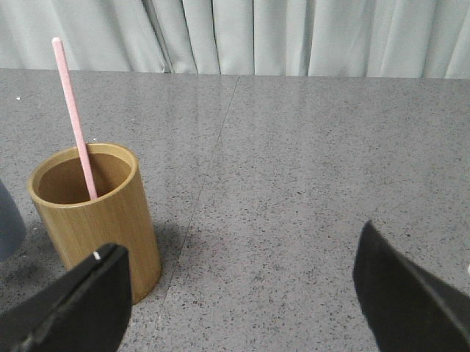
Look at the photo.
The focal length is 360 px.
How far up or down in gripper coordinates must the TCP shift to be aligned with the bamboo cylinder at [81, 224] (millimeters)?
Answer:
59 mm down
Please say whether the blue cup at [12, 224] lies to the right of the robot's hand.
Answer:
no
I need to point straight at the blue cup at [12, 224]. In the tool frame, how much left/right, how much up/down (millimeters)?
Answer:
193 mm left, 84 mm down
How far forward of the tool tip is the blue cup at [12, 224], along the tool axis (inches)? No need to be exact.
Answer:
7 in
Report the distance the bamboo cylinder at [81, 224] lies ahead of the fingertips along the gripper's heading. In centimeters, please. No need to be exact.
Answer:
13 cm
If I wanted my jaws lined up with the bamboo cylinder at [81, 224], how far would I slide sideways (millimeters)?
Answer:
113 mm left
